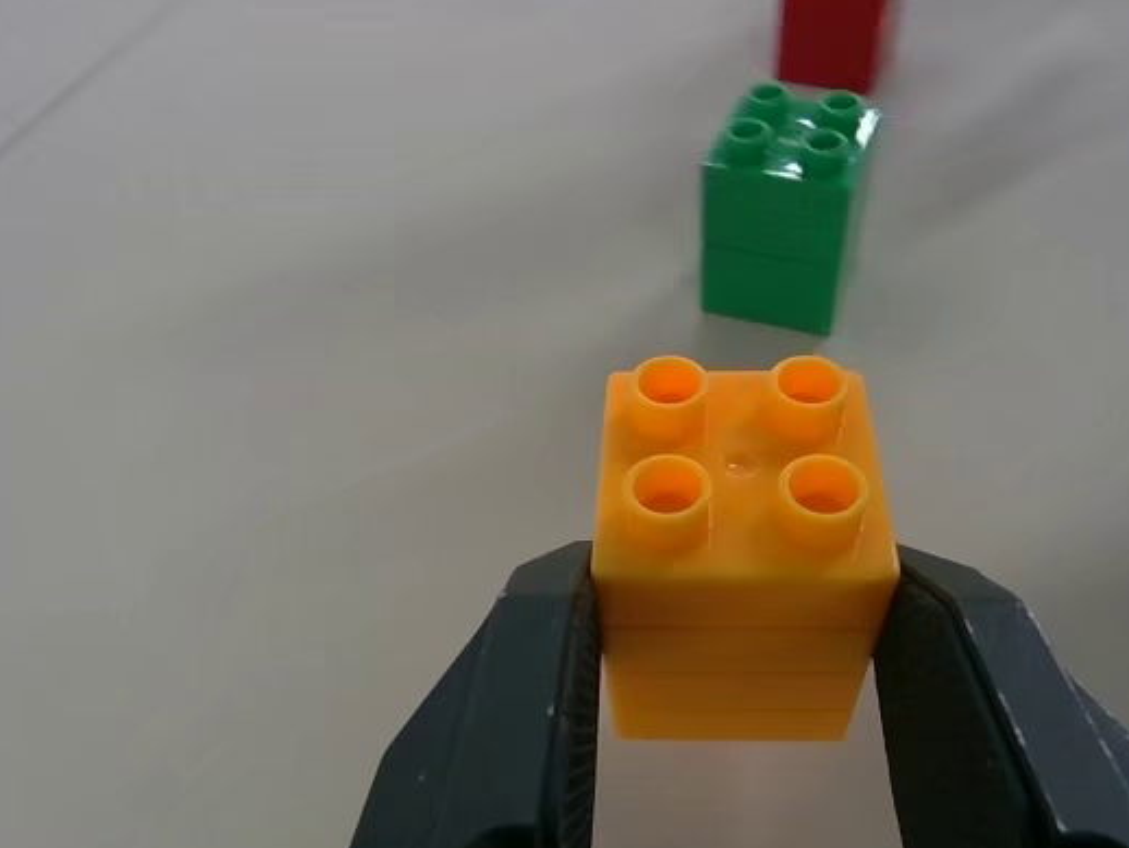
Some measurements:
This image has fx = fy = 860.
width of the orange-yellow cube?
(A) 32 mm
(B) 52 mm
A
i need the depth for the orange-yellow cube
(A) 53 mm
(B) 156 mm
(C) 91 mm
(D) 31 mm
C
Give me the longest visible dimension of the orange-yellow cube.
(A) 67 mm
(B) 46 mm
B
